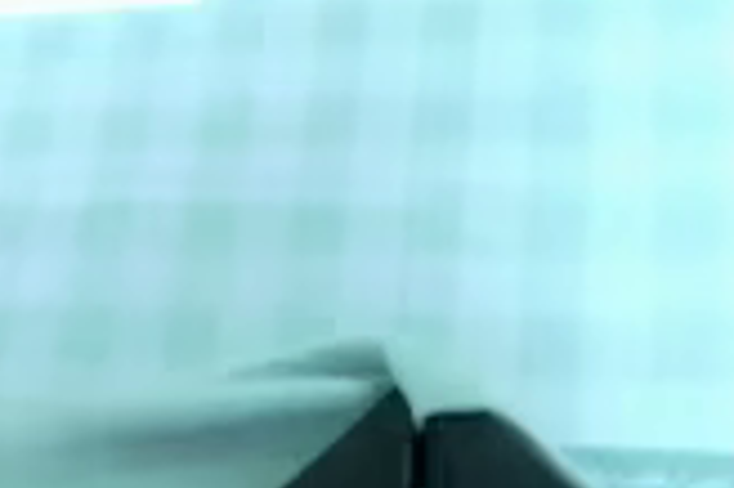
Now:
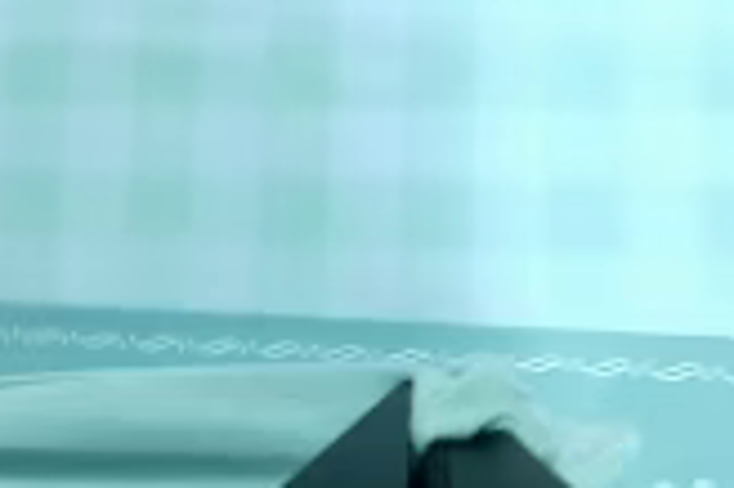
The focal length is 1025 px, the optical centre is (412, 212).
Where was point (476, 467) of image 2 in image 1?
on the gripper
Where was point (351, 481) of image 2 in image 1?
on the gripper
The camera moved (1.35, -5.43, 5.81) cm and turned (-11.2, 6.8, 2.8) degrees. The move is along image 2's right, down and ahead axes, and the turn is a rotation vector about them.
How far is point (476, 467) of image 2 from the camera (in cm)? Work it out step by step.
Same point in image 1: it moves with the camera, so can't triangulate
Estimated depth ~ 15.2 cm
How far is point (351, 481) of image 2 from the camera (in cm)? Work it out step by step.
Same point in image 1: it moves with the camera, so can't triangulate
Estimated depth ~ 15.0 cm
